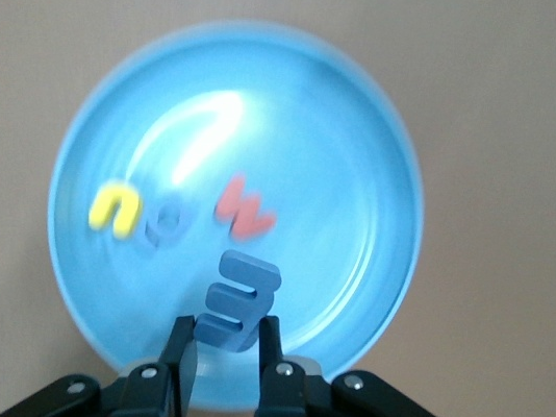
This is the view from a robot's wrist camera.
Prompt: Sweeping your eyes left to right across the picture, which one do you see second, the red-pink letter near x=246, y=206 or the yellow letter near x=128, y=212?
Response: The red-pink letter

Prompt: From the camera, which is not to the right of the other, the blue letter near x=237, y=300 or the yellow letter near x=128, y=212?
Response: The yellow letter

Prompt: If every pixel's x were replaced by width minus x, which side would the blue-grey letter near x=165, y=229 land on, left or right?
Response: Right

